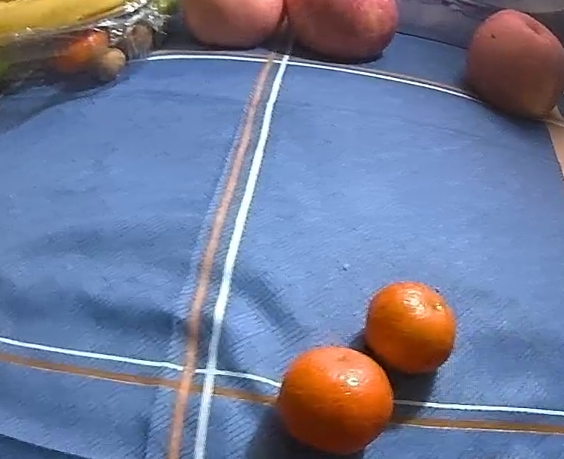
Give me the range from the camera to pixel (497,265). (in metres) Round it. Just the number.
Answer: 0.22
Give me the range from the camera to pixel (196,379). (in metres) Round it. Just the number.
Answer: 0.17
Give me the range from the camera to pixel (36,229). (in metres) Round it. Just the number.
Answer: 0.22
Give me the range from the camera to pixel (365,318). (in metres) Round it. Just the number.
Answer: 0.17
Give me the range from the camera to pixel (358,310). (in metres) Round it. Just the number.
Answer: 0.20
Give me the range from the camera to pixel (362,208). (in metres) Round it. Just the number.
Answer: 0.23
